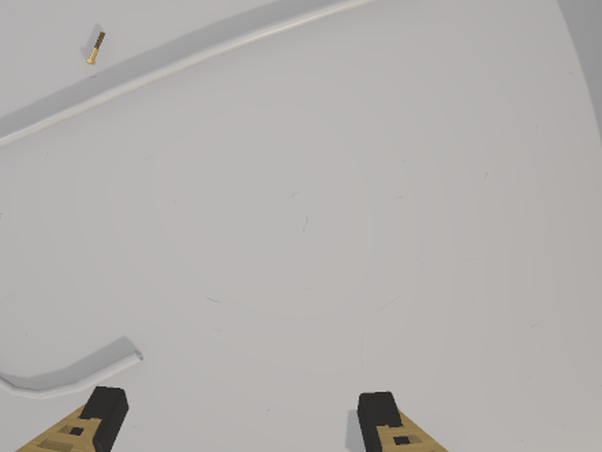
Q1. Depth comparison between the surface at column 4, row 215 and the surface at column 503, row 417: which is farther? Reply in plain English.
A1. The surface at column 503, row 417 is further.

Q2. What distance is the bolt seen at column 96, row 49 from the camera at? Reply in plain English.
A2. Maybe 172 millimeters.

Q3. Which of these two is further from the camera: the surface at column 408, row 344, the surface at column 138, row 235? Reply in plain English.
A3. I'd go with the surface at column 408, row 344.

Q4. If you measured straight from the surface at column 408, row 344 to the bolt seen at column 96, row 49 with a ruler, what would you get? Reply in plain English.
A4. That's roughly 236 millimeters.

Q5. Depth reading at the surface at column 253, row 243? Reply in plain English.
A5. Depth: 205 millimeters.

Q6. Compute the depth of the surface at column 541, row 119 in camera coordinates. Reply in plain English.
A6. It's about 208 millimeters away.

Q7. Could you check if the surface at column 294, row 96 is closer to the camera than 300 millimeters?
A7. Yes.

